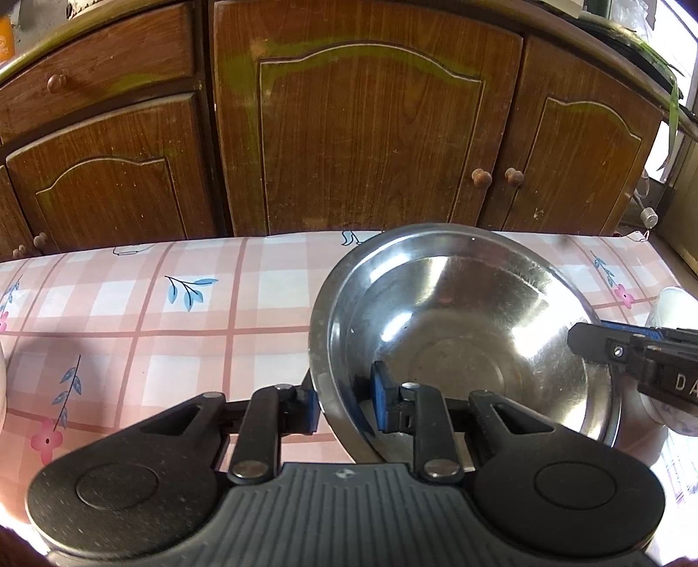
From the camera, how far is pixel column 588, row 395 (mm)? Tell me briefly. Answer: Roughly 134 millimeters.
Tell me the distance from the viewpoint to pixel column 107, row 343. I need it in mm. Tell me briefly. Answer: Pixel column 107, row 343 sits about 176 millimeters away.
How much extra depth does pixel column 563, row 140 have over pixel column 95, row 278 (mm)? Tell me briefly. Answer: 159 millimeters, approximately.
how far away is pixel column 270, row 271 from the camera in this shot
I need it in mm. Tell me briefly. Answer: Estimated at 230 millimeters.
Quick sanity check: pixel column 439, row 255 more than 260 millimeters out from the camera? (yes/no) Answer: no
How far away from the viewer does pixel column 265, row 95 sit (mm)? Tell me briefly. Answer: Approximately 314 millimeters.
